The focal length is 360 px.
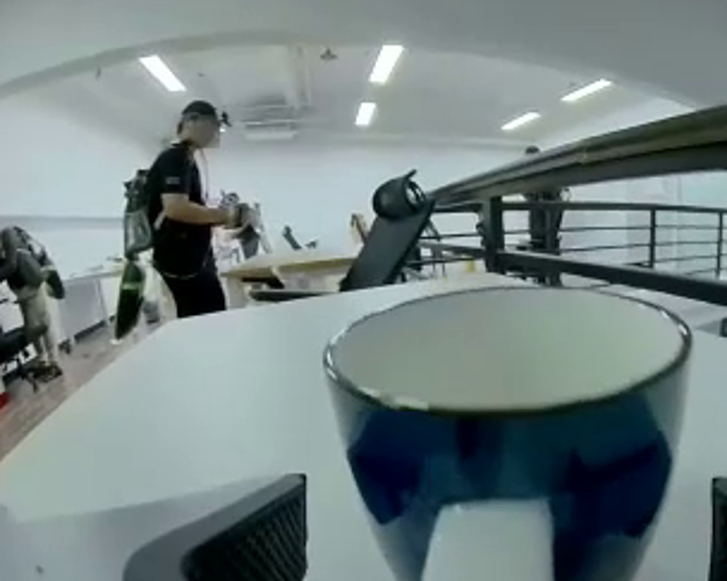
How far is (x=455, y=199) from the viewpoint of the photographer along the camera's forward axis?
4.080 ft

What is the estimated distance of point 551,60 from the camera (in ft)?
7.598

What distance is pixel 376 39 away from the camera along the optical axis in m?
2.267

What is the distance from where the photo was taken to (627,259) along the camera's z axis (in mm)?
3166

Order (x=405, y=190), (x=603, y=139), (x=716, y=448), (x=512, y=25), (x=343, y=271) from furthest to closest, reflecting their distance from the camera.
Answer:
(x=512, y=25) → (x=343, y=271) → (x=405, y=190) → (x=603, y=139) → (x=716, y=448)

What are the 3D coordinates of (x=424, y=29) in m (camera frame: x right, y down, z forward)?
(0.293, -1.807, 2.231)

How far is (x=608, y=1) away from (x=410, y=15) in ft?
5.246

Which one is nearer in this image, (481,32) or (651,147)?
(651,147)

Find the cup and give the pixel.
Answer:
[508,400]

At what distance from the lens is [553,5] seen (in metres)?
2.068

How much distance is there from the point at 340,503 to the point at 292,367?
200 millimetres

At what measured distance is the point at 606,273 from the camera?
54.2cm

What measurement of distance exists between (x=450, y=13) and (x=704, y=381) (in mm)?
2850

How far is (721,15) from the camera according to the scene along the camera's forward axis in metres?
1.758

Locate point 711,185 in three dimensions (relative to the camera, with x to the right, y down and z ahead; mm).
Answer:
(4079, -1431, 2944)

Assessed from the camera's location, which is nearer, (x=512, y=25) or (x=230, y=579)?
(x=230, y=579)

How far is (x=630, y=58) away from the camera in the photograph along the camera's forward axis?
7.280 feet

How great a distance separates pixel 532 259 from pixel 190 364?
0.737m
